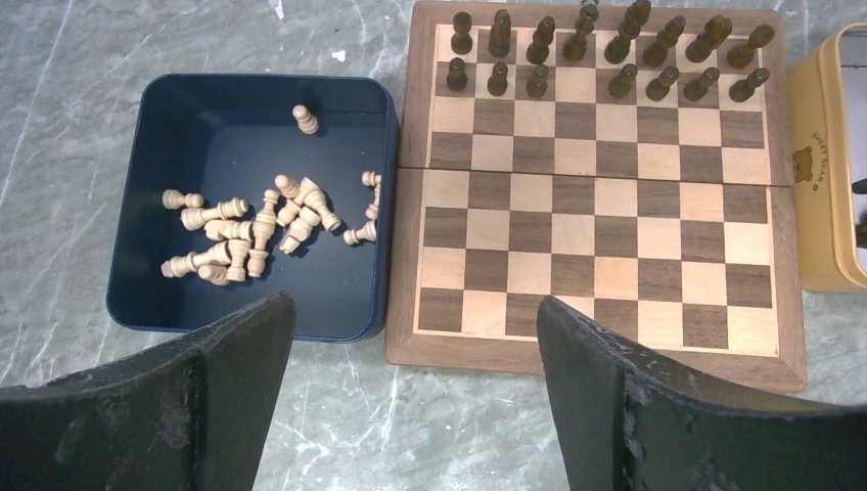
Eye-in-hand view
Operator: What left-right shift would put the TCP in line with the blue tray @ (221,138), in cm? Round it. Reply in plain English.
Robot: 17 cm to the left to line up with the blue tray.
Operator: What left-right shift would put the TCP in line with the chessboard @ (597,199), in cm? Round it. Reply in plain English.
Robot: 13 cm to the right to line up with the chessboard.
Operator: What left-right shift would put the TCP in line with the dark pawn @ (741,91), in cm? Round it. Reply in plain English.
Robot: 23 cm to the right to line up with the dark pawn @ (741,91).
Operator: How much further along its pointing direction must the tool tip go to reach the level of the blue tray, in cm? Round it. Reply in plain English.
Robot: 22 cm in the pointing direction.
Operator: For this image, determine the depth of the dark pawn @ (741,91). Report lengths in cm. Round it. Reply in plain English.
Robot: I'd estimate 32 cm.
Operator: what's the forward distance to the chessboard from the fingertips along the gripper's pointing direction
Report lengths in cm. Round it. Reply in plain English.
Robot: 15 cm in the pointing direction.
